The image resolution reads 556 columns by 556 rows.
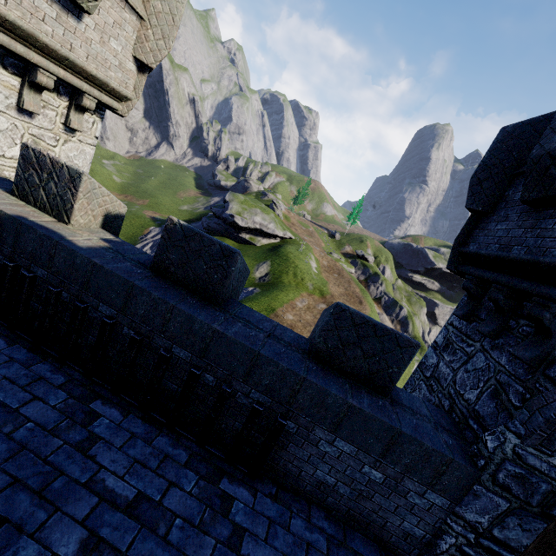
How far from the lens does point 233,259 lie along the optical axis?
436 cm

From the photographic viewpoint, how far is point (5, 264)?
4.22 meters

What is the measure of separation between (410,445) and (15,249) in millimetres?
6471

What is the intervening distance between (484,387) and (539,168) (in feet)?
11.1

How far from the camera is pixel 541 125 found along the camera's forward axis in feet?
17.6

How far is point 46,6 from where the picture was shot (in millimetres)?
4879

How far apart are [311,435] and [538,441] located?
8.73ft

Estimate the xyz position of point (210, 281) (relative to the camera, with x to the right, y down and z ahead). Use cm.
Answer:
(-109, 6, 449)

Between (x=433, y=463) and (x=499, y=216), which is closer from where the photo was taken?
(x=433, y=463)

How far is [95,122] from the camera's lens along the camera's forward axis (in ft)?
23.6

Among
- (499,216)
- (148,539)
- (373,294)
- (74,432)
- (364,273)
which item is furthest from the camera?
(364,273)

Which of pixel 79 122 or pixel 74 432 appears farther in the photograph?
pixel 79 122

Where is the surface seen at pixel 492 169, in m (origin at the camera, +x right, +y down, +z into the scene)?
(4.51, -2.28, 5.85)

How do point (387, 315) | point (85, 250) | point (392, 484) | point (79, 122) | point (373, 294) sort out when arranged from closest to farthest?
1. point (392, 484)
2. point (85, 250)
3. point (79, 122)
4. point (387, 315)
5. point (373, 294)

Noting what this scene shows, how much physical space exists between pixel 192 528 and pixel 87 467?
1.38 meters

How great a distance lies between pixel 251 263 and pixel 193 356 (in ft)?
121

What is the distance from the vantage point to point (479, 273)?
5203mm

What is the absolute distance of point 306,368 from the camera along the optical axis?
156 inches

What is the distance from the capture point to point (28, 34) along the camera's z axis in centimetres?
482

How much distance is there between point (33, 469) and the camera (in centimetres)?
295

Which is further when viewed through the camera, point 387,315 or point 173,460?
point 387,315

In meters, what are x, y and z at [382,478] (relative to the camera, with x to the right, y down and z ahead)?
(1.41, 2.70, 3.75)

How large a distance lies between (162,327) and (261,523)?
9.32 ft
